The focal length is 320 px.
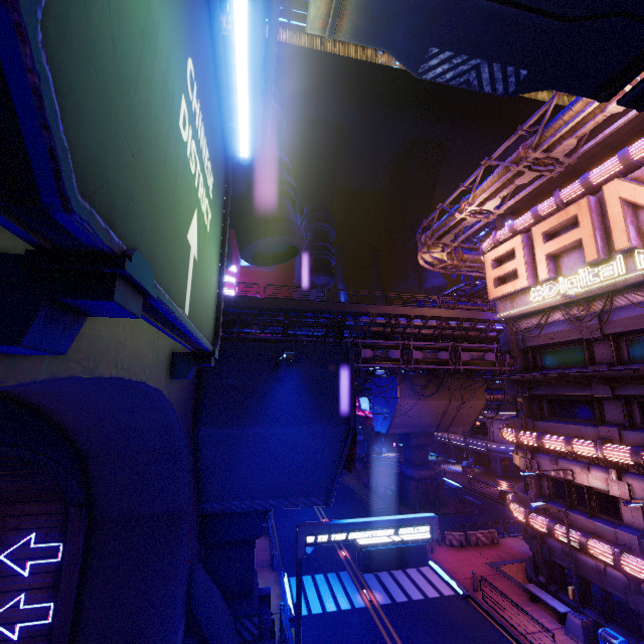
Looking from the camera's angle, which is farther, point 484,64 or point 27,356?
point 484,64

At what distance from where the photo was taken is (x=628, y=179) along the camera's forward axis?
48.0ft

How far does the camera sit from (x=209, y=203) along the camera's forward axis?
21.2ft

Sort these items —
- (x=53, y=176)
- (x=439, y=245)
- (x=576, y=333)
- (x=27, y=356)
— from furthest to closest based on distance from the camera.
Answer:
(x=439, y=245), (x=576, y=333), (x=27, y=356), (x=53, y=176)

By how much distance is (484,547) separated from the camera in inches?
985

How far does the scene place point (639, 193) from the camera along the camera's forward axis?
13750mm

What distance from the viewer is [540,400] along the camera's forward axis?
20422mm

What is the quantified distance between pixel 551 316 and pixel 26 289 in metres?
23.1

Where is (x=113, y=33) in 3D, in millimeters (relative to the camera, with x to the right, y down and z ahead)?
(-1360, -1878, 2098)

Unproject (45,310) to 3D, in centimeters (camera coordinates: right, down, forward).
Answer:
(-165, -7, 192)

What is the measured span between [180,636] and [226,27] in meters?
92.1

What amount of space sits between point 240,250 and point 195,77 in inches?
294

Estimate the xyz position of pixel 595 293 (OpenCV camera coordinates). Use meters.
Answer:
(13.64, -1.43, 16.08)

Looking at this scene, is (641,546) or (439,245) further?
(439,245)

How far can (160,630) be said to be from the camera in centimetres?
880

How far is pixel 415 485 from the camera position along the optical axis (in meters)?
33.6

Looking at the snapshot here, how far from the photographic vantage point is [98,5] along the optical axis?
1.90 meters

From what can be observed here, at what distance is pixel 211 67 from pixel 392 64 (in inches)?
3322

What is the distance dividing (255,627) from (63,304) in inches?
601

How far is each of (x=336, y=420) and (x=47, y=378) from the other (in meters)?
8.94

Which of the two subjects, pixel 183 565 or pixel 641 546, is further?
pixel 641 546

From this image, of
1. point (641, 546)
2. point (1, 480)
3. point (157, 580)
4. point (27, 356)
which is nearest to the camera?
point (27, 356)

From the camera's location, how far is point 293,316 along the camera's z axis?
1166 cm
